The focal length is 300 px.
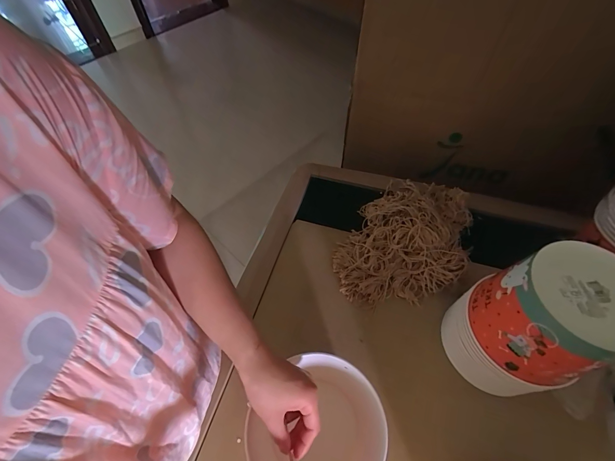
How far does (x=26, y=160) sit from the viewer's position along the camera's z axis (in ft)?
0.62

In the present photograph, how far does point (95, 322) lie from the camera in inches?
9.09

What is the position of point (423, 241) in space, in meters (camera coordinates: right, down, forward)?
(0.209, 0.020, 0.550)

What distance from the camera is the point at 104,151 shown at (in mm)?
244

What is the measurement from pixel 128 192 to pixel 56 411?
17.3cm

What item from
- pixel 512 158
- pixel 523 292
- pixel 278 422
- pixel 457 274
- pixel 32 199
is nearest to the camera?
pixel 32 199

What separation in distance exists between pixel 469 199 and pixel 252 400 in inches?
23.79

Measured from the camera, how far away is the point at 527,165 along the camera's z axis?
0.75 m

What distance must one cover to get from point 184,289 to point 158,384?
0.10 meters

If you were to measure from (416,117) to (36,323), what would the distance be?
0.80m

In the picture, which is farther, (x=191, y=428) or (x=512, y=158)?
(x=512, y=158)

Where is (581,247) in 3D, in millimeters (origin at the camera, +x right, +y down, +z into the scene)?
(324, 20, 360)

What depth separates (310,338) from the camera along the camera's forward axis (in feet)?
1.80

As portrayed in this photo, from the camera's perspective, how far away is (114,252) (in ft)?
0.82

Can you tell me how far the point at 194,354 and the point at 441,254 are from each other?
0.43 metres

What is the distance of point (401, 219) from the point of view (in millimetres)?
578

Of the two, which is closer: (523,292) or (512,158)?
(523,292)

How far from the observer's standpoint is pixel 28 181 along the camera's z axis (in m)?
0.19

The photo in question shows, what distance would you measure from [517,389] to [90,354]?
555 millimetres

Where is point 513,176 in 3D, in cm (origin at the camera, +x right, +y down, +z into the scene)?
(51.6, -13.5, 76.4)

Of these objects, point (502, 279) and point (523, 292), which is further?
point (502, 279)

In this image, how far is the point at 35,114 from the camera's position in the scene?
0.624ft

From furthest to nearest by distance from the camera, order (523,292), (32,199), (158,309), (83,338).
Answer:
(523,292) → (158,309) → (83,338) → (32,199)
